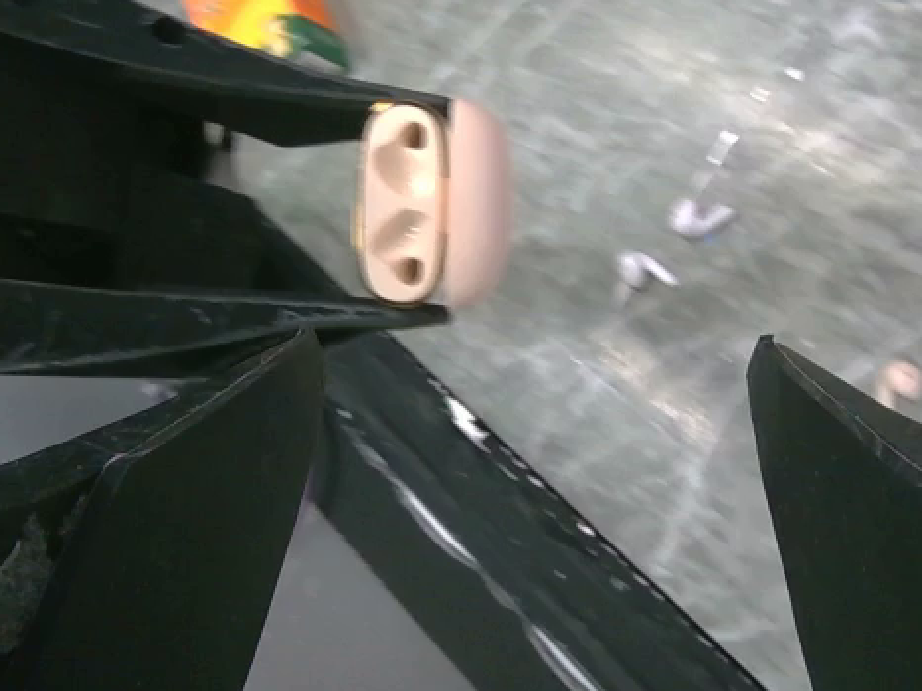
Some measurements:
open gripper how much for the beige charging case? In centimeters, please. Format: JSON
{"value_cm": 3.9}
